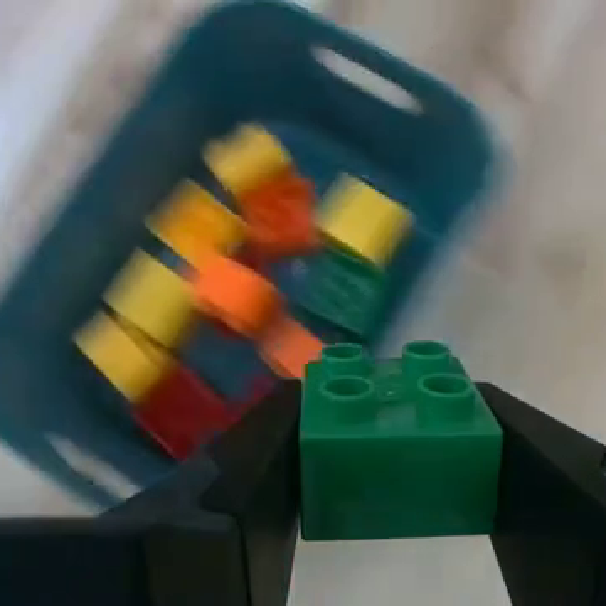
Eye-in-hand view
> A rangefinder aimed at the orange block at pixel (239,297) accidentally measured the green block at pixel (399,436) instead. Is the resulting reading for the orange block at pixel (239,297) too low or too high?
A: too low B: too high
A
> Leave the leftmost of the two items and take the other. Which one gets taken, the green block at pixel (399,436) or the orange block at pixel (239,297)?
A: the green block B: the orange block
A
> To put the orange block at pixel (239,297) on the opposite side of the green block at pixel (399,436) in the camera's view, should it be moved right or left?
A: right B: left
A
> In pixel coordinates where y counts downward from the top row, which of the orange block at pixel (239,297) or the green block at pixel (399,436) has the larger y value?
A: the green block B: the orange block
A
